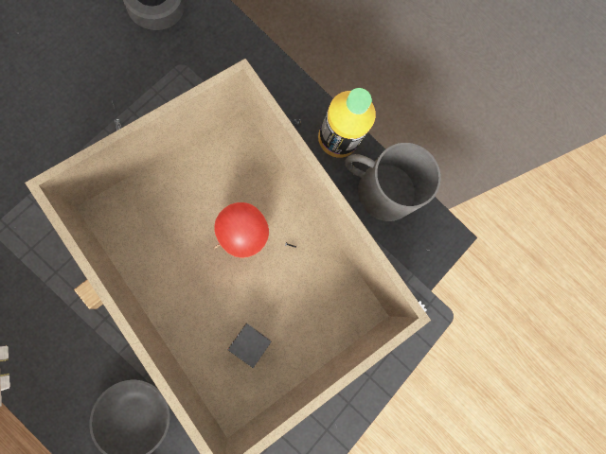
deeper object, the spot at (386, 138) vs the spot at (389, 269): spot at (386, 138)
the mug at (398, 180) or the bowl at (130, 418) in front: bowl
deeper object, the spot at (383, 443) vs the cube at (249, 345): spot at (383, 443)
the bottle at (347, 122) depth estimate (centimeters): 59.1
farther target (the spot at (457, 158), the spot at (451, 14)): spot at (457, 158)
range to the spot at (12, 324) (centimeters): 59.7
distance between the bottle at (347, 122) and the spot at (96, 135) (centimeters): 36.3
